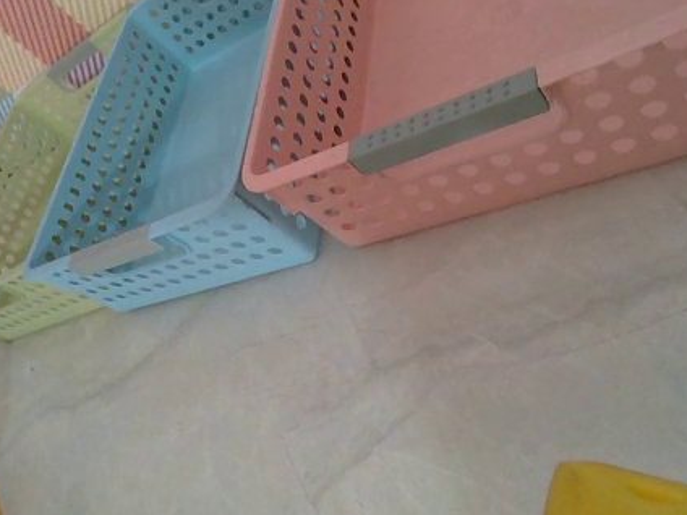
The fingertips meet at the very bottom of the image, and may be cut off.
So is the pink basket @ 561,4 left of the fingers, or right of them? right
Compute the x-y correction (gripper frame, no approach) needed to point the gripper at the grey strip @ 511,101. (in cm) right by 8.7 and up by 2.3
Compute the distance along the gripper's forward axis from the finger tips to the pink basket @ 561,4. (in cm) 29.8
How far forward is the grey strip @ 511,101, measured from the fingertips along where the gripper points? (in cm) 16.0
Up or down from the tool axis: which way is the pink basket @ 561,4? up
